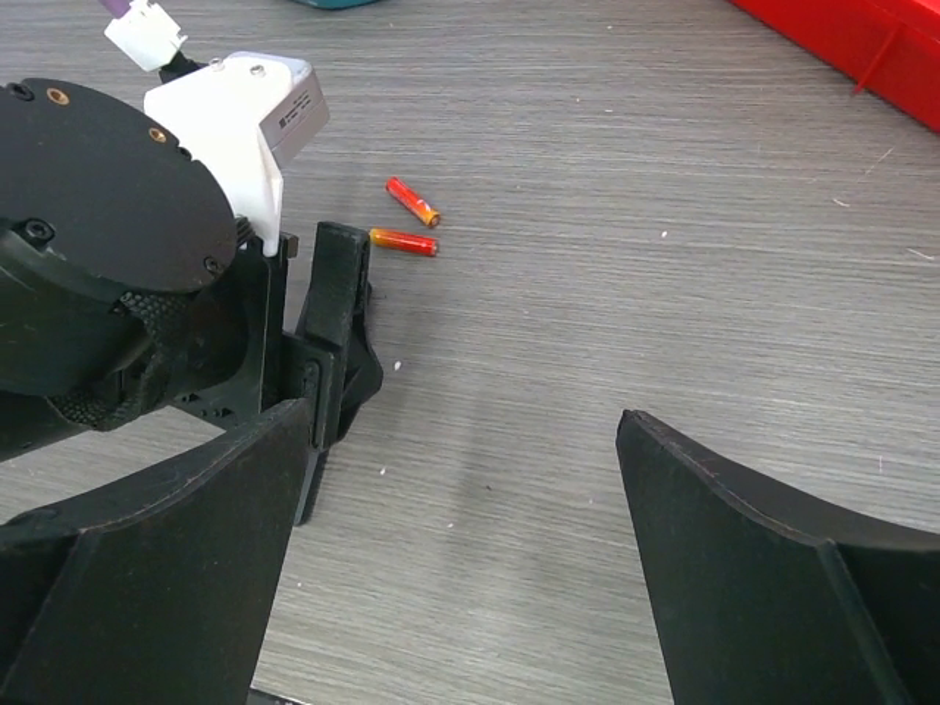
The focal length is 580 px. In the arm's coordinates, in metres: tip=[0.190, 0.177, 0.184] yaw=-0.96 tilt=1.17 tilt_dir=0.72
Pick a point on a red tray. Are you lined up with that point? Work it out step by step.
Red tray: at (883, 43)
Spot straight below the gripper: (541, 472)
Offset right in the image ≈ 0.185 m
Offset up in the image ≈ 0.211 m
Image right, in the arm's axes = (cos(yaw), sin(yaw)) = (cos(-0.96), sin(-0.96)) = (0.574, -0.819)
Image up, in the arm's axes = (-sin(yaw), cos(yaw)) = (0.819, 0.574)
Move = offset right × image right + offset up × image up = 0.185 × (0.574, -0.819) + 0.211 × (0.819, 0.574) = (0.279, -0.030) m
Target = tip + move = (0.190, 0.177) + (0.279, -0.030) = (0.469, 0.147) m
Distance to move = √(0.279² + (-0.030)²) = 0.281 m
Lined up (within 0.02 m)? 0.281 ≥ 0.02, so no
